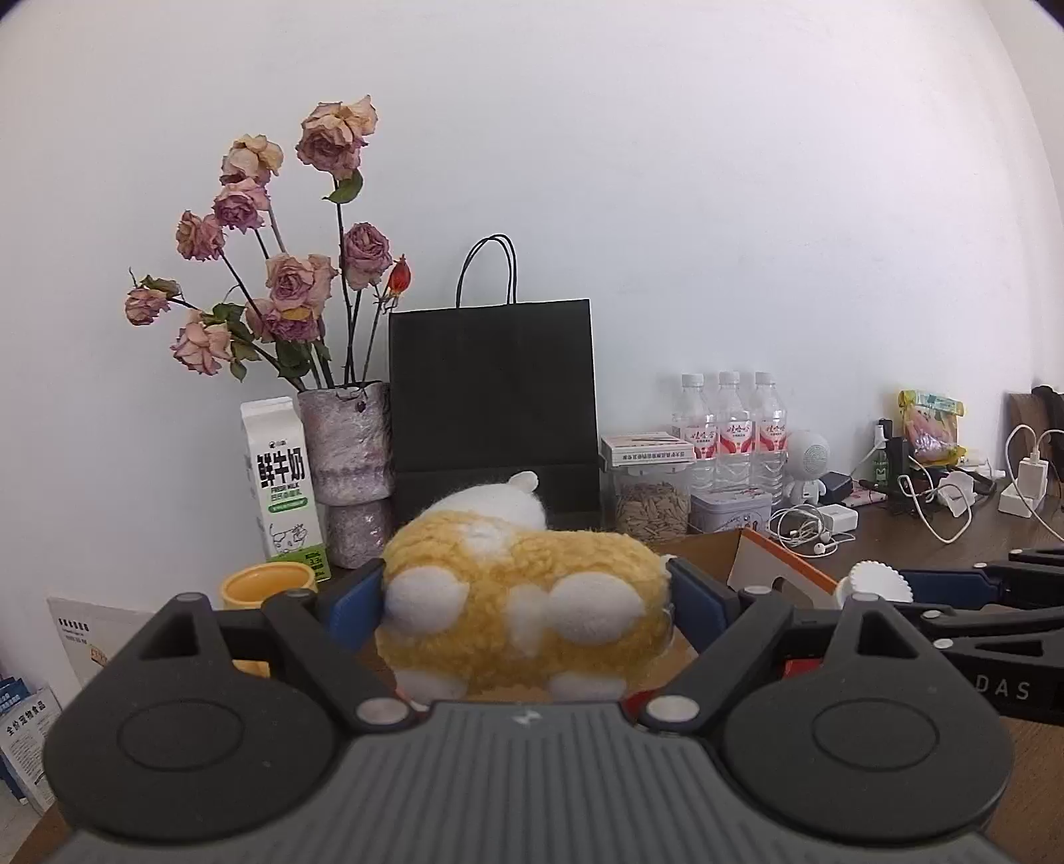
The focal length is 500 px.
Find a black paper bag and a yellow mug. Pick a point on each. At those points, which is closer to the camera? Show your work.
Black paper bag: pixel (493, 388), depth ~ 59.9 cm
Yellow mug: pixel (245, 589), depth ~ 40.6 cm
Depths: 40.6 < 59.9
Answer: yellow mug
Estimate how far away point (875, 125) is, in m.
0.667
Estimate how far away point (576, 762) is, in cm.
5.0
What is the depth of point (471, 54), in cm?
62.0
